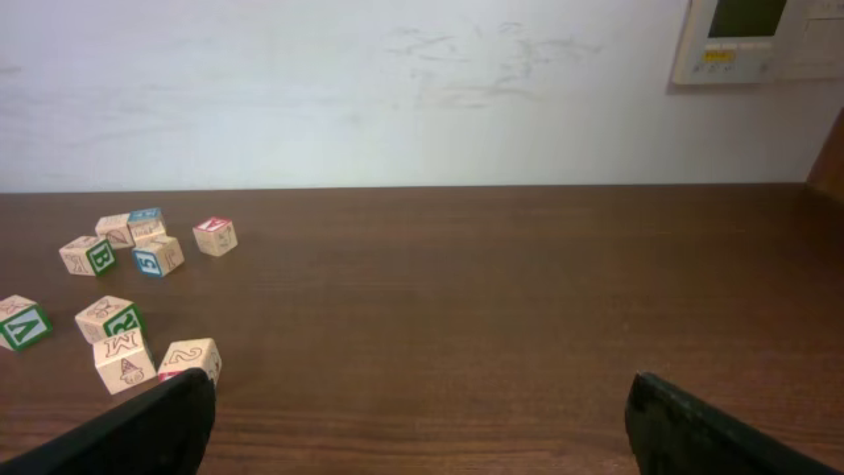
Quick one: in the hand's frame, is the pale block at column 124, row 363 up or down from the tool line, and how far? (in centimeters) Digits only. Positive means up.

-13.8

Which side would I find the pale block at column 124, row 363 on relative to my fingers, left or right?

left

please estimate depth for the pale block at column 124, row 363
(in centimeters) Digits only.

30.4

